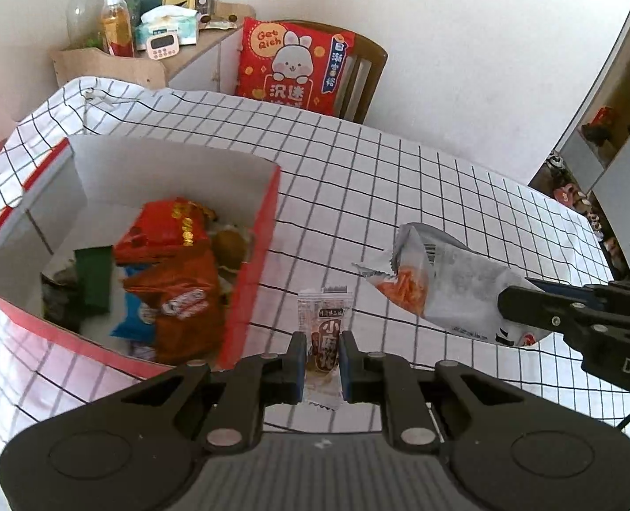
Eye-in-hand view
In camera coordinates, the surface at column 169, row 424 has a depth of 61 mm.
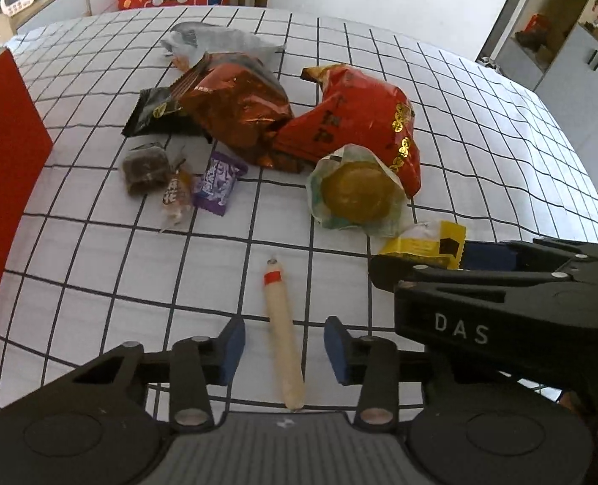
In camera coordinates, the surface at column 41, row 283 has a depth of 156 mm.
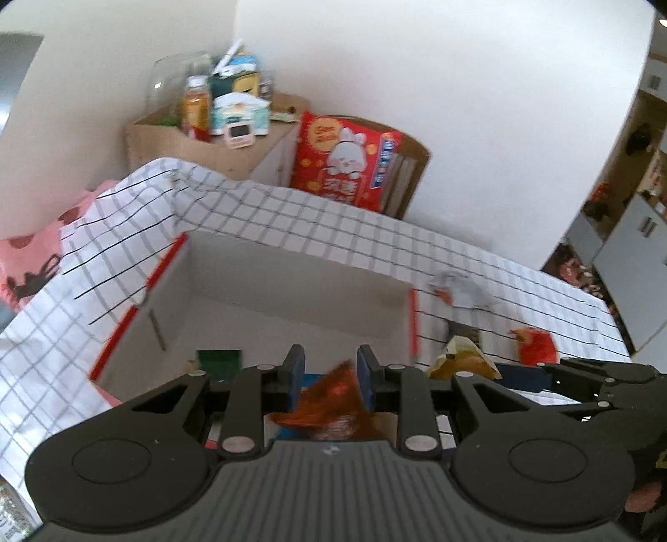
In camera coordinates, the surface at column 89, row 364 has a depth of 293 mm.
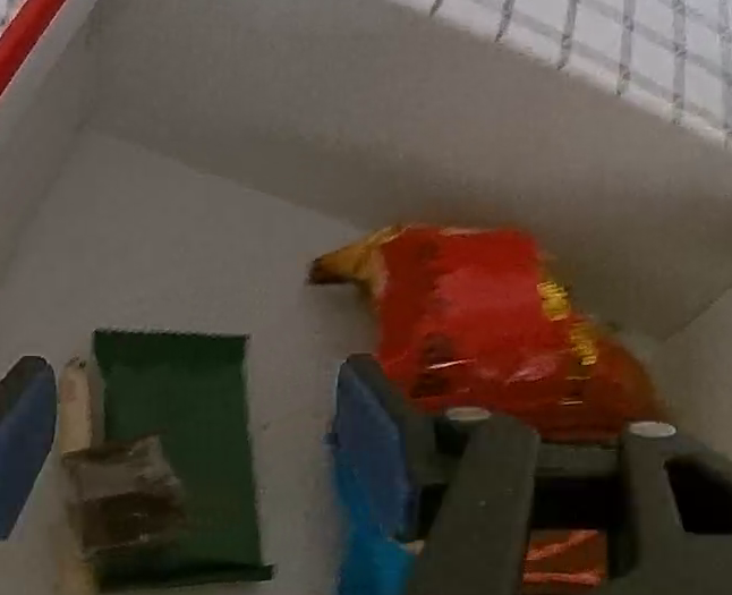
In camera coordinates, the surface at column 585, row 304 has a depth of 360 mm.
